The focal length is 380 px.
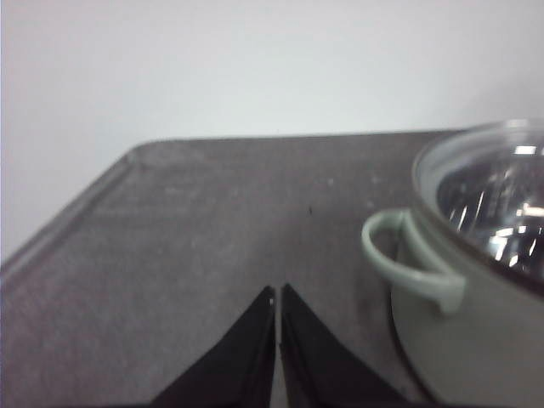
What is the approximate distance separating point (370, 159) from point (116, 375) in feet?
1.582

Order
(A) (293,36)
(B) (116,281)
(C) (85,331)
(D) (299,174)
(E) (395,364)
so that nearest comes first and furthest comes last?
(E) (395,364)
(C) (85,331)
(B) (116,281)
(D) (299,174)
(A) (293,36)

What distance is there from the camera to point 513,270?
0.568 ft

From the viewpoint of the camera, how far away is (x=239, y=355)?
0.275ft

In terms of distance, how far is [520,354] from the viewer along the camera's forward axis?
0.587 feet

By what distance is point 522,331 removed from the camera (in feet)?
0.574

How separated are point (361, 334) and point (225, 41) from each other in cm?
56.1

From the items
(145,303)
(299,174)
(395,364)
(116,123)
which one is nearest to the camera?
(395,364)

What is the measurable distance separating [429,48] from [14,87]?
2.508ft

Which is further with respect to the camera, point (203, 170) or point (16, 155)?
point (16, 155)

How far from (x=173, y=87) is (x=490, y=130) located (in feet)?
1.887

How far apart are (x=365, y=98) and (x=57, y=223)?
544 millimetres

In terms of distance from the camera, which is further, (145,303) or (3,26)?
(3,26)

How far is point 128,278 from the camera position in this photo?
410 mm

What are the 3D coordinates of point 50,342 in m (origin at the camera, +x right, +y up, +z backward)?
(-0.203, -0.122, -0.338)

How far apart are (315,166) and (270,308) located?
1.766 ft

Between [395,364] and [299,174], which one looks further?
[299,174]

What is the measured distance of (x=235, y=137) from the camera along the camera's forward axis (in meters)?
0.781

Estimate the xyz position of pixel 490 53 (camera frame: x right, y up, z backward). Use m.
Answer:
(0.358, 0.259, -0.671)

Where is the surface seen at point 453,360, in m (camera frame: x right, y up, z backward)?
(0.096, -0.089, -0.218)

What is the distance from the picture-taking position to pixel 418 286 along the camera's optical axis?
20.1cm

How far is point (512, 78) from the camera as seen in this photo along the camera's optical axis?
68.9cm

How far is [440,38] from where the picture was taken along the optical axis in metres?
0.664
